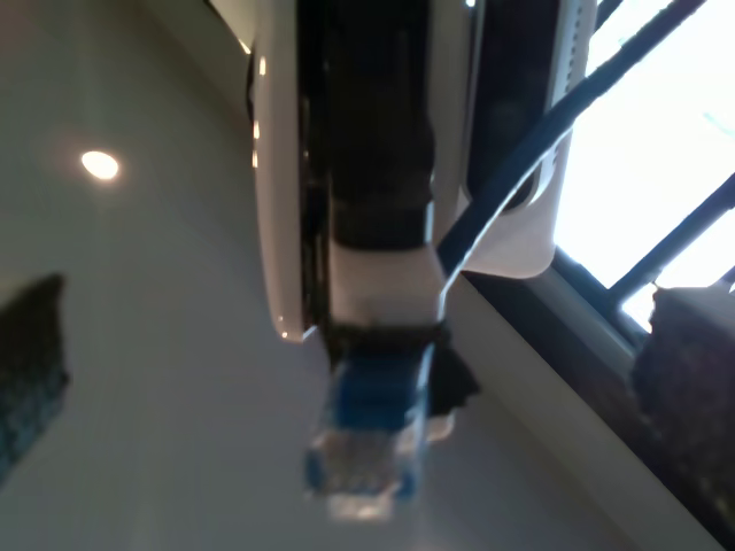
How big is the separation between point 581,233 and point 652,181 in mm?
310

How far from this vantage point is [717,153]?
2411 millimetres

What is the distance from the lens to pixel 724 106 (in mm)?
2417

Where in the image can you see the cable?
(370, 432)

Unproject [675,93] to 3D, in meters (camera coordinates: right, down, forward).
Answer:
(1.107, -0.664, 2.511)

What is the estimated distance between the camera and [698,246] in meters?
2.440

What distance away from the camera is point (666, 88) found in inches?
99.64

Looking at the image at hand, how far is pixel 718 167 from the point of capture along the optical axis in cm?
240.1

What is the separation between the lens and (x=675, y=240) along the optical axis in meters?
2.459

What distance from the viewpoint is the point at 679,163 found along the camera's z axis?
2.473 meters

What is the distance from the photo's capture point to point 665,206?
2486mm

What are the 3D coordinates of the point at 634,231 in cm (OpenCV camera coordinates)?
(97.9, -17.7, 255.4)
